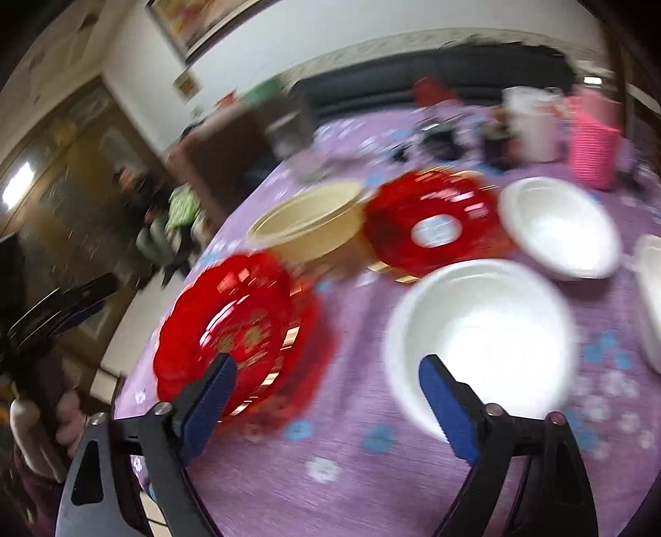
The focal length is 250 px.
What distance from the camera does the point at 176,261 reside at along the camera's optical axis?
175.8 cm

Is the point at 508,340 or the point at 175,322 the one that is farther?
the point at 175,322

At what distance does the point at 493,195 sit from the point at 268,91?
1.806 meters

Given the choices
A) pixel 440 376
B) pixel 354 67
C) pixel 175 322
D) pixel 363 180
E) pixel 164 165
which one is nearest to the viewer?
pixel 440 376

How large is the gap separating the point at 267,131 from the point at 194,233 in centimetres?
149.4

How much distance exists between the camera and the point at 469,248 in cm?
22.2

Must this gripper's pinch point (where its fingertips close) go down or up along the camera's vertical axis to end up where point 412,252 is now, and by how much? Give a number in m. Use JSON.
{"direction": "up", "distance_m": 0.070}

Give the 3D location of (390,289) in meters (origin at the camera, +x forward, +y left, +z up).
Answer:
(0.235, -0.060, -0.005)

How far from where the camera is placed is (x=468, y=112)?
1.324 ft

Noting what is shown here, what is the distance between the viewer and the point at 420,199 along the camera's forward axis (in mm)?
274

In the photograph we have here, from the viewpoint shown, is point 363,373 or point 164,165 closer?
point 363,373

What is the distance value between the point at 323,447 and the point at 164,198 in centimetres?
247.3

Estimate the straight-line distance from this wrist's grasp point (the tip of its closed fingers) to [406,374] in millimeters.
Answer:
60

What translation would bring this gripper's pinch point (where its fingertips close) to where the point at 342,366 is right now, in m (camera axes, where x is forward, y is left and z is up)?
(0.078, -0.012, -0.032)

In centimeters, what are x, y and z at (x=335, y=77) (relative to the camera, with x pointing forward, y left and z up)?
(113.4, -5.0, 122.6)

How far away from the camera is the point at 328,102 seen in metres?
1.247

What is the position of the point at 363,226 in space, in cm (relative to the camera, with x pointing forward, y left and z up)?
(27.3, -4.1, 6.4)

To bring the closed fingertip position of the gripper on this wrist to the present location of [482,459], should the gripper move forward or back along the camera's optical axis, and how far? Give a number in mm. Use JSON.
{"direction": "back", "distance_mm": 82}

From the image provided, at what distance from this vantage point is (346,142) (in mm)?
482

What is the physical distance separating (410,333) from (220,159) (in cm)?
142.1

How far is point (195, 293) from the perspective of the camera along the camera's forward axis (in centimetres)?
28.7

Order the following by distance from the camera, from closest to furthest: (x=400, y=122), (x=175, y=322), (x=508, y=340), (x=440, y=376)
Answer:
(x=440, y=376)
(x=508, y=340)
(x=175, y=322)
(x=400, y=122)

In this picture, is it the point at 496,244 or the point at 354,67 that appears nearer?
the point at 496,244

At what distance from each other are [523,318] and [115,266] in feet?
10.965

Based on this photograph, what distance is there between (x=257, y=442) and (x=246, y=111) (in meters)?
1.645

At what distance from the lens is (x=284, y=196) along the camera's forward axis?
42.4cm

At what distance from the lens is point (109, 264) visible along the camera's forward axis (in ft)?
6.993
